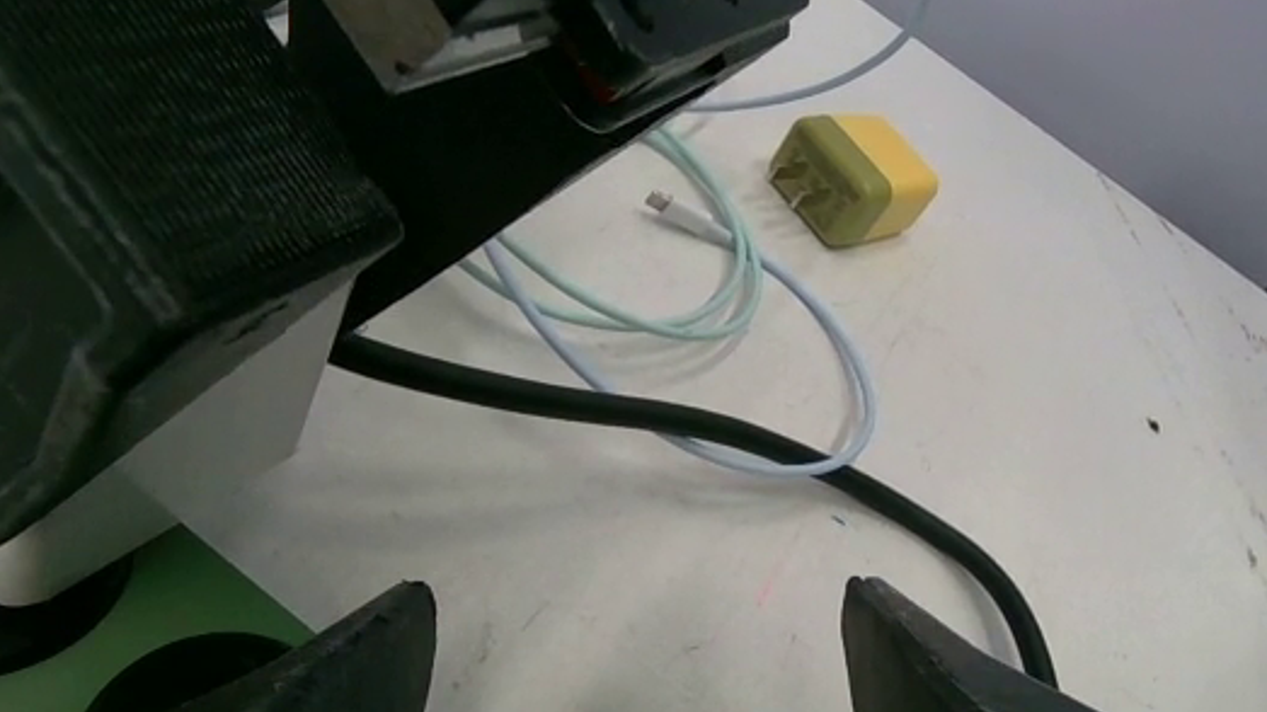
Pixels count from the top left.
distance camera to the yellow charger seen at 851,175:
30.9 cm
the yellow charger seen at 851,175 est. width:
5.3 cm
